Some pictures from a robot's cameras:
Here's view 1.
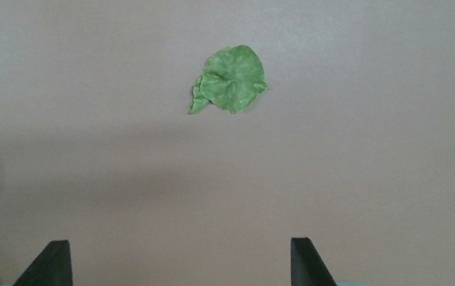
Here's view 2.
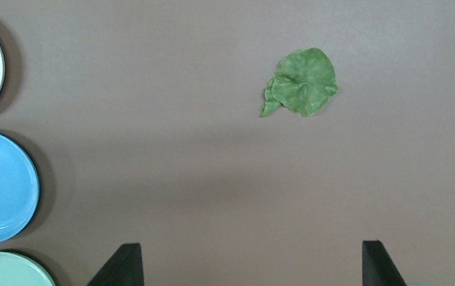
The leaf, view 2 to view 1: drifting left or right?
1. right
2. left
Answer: 2
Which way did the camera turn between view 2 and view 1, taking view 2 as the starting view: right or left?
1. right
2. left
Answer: 1
